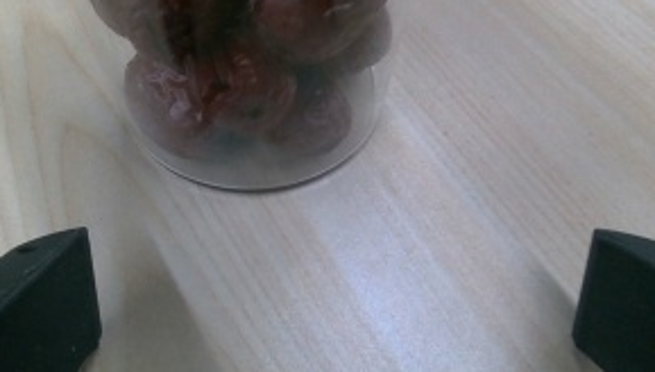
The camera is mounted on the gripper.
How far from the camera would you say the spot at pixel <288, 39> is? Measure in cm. 8.1 cm.
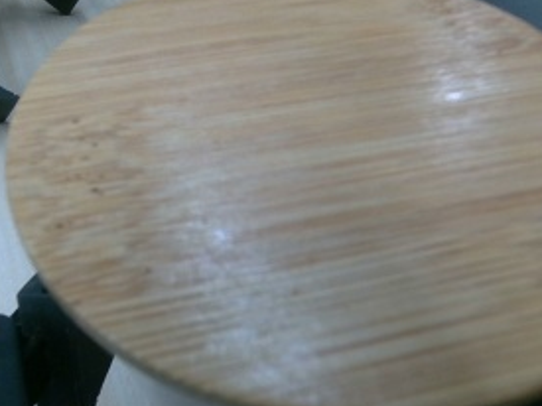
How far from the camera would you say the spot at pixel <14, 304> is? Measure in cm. 14.4 cm.
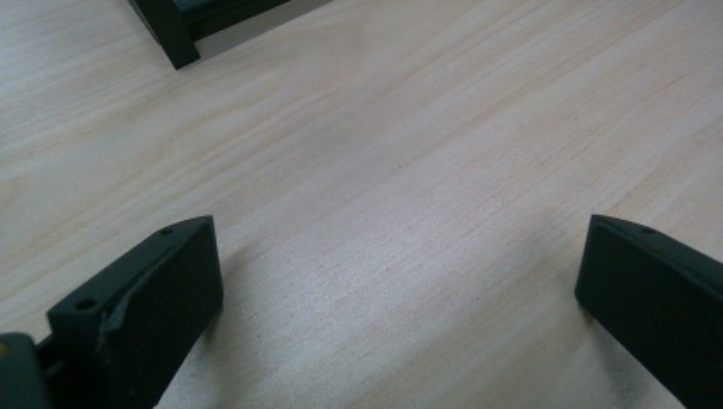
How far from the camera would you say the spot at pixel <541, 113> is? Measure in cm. 12.7 cm.
